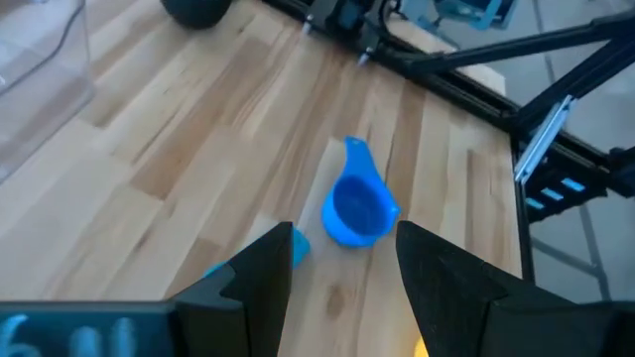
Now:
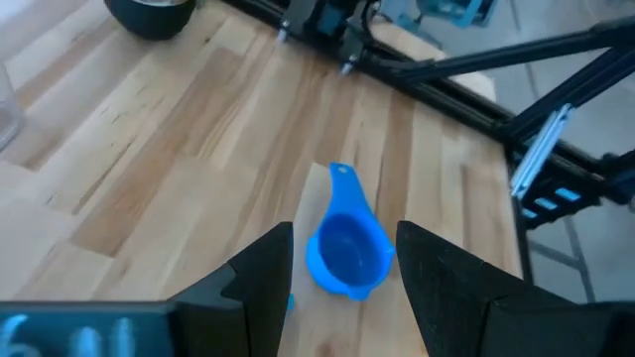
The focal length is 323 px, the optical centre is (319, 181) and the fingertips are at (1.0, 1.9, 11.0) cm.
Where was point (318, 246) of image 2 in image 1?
[333, 201]
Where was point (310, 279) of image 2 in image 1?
[324, 232]
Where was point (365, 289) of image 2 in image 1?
[372, 238]
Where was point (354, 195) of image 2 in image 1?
[366, 163]
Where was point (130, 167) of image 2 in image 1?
[176, 131]
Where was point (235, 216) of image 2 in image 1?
[262, 175]
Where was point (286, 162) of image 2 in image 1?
[307, 134]
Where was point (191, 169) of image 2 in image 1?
[226, 135]
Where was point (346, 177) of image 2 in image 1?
[359, 148]
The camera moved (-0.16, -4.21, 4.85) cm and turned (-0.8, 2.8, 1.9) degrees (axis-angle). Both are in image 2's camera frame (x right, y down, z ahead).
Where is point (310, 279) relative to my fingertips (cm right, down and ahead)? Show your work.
Match in image 1: (324, 232)
Lens distortion: small
Corrected for the turn = (324, 232) rotated by (0.8, -2.8, -1.9) degrees = (310, 227)
Parallax in y = 227 - 279 = -52 px
Pixels from centre = 227 - 181 = 46 px
Depth = (focal length * move down - pixels from centre * move ahead) / parallax = (323 * (-4.21) - 46 * 4.85) / (-52) = (-1359.83 - 223.1) / (-52) = -1582.93 / (-52) = 30.4 cm
Right of the camera = (x - centre x) * depth / focal length = (310 - 319) * 30.4 / 323 = -0.8 cm
Down from the camera = (y - centre y) * depth / focal length = (279 - 181) * 30.4 / 323 = 9.2 cm
Offset = (right, down, depth) - fingertips = (-0.8, 9.2, 30.4) - (1.0, 1.9, 11.0) = (-1.8, 7.3, 19.4) cm
Is that point where the fingertips would close? no
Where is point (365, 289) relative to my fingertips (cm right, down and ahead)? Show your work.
Match in image 1: (372, 238)
Lens distortion: small
Corrected for the turn = (372, 238) rotated by (0.8, -2.8, -1.9) degrees = (358, 231)
Parallax in y = 231 - 289 = -58 px
Pixels from centre = 231 - 181 = 50 px
Depth = (focal length * move down - pixels from centre * move ahead) / parallax = (323 * (-4.21) - 50 * 4.85) / (-58) = (-1359.83 - 242.5) / (-58) = -1602.33 / (-58) = 27.6 cm
Right of the camera = (x - centre x) * depth / focal length = (365 - 319) * 27.6 / 323 = 3.9 cm
Down from the camera = (y - centre y) * depth / focal length = (289 - 181) * 27.6 / 323 = 9.2 cm
Offset = (right, down, depth) - fingertips = (3.9, 9.2, 27.6) - (1.0, 1.9, 11.0) = (2.9, 7.3, 16.6) cm
Is that point where the fingertips would close? no
